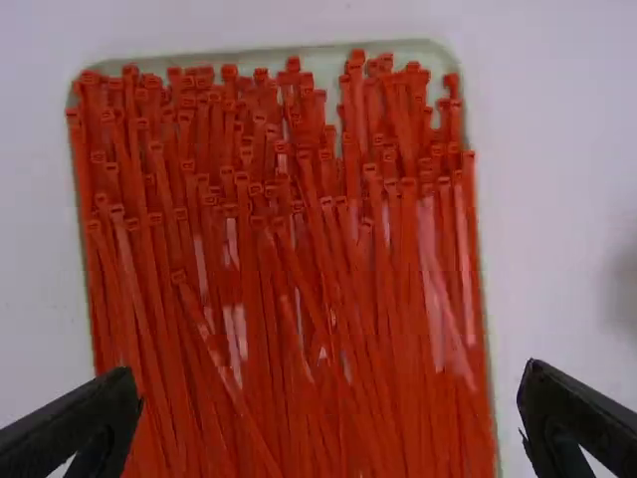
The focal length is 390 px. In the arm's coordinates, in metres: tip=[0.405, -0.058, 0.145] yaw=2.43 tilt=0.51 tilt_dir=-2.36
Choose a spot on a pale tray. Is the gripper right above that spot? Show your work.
Pale tray: at (418, 51)
Spot straight below the gripper: (317, 309)
Offset right in the image ≈ 0.070 m
Offset up in the image ≈ 0.176 m
Image right, in the arm's axes = (cos(yaw), sin(yaw)) = (cos(2.43), sin(2.43)) = (-0.757, 0.653)
Image up, in the arm's axes = (-sin(yaw), cos(yaw)) = (-0.653, -0.757)
Move = offset right * image right + offset up * image up = 0.070 * (-0.757, 0.653) + 0.176 * (-0.653, -0.757) = (-0.168, -0.088) m
Target = tip + move = (0.405, -0.058) + (-0.168, -0.088) = (0.237, -0.146) m
Distance to move = sqrt((-0.168)^2 + (-0.088)^2) = 0.190 m
Lined up (within 0.02 m)? 0.190 >= 0.02, so no
